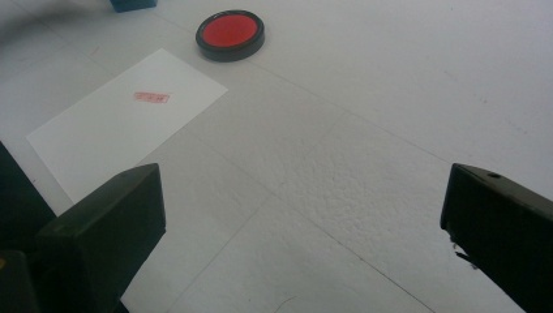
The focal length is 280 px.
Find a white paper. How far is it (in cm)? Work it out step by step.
Position in the image: (97, 140)
Endpoints: (51, 170), (200, 71)
Apparent span = sqrt((200 - 51)^2 + (170 - 71)^2) = 179 px
Real span ≈ 14.7 cm
Distance = focal length * real span / apparent span = 280 * 14.7 / 179 = 23.0 cm
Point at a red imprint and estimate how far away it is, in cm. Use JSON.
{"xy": [149, 97], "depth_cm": 25.6}
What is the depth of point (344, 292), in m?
0.156
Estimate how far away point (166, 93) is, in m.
0.257
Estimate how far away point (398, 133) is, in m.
0.211
